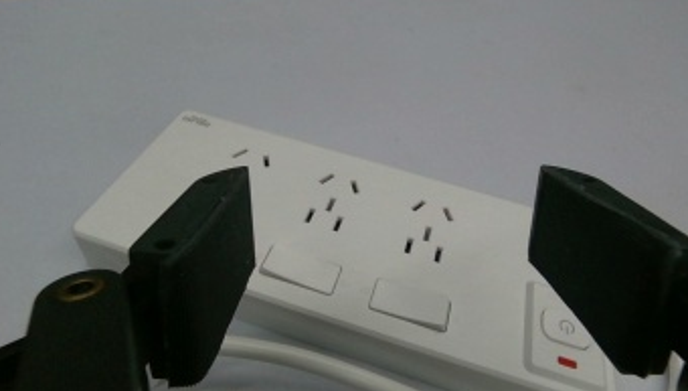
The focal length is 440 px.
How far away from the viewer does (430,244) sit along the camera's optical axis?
0.616 feet

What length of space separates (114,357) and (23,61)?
315 millimetres

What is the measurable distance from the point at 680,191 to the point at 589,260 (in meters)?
0.237

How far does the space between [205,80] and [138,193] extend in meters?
0.128

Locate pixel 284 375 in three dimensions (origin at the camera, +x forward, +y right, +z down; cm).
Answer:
(17.1, -2.3, 7.0)

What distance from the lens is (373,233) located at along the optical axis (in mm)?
189

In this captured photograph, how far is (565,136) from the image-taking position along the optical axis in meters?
0.289

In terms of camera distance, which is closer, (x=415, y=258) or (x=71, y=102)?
(x=415, y=258)

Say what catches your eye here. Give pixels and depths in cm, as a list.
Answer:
- strip [381, 252]: 18.3 cm

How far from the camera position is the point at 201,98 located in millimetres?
283

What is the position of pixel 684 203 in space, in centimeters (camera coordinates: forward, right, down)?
(25.5, 20.7, 0.5)

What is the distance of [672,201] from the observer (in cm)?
25.5

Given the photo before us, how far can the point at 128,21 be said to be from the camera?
1.109ft

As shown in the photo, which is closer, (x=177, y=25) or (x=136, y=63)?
(x=136, y=63)

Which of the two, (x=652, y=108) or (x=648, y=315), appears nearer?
(x=648, y=315)

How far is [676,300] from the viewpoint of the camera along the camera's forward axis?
71 mm

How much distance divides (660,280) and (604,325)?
17 mm

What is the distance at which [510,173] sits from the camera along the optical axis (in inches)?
10.24
